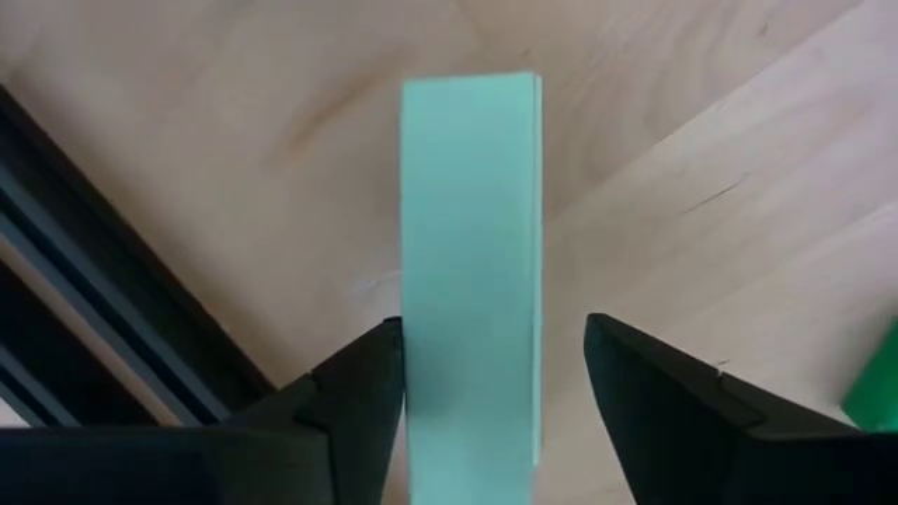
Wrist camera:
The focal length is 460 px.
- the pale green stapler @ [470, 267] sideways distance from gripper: Left: 0.6 centimetres.
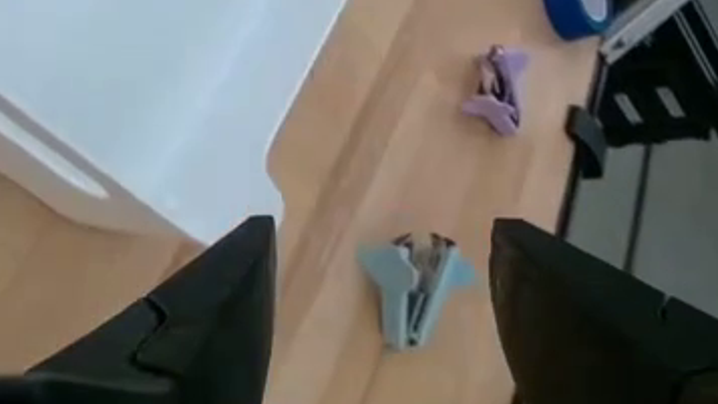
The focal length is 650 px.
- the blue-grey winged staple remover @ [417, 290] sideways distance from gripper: Right: 3.6 centimetres.
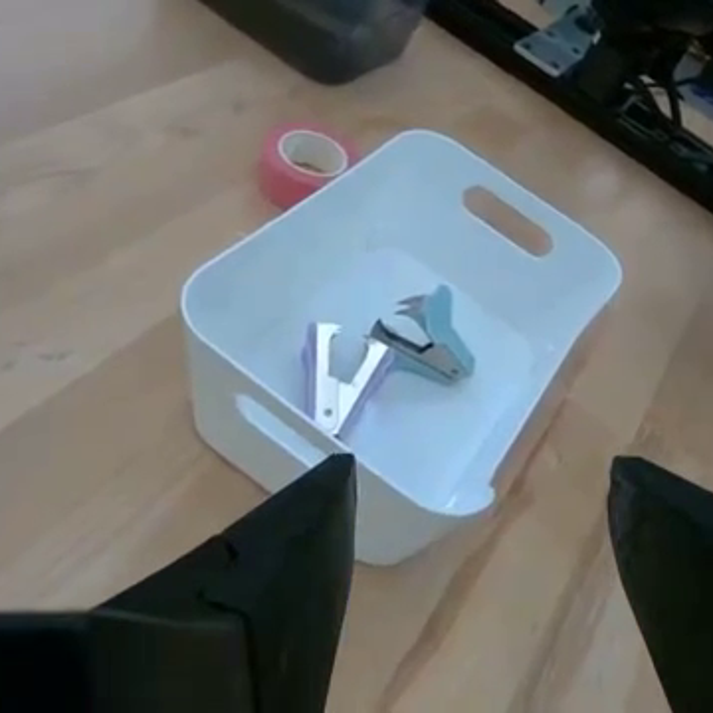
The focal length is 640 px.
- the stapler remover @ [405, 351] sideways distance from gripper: Left: 1.8 centimetres.
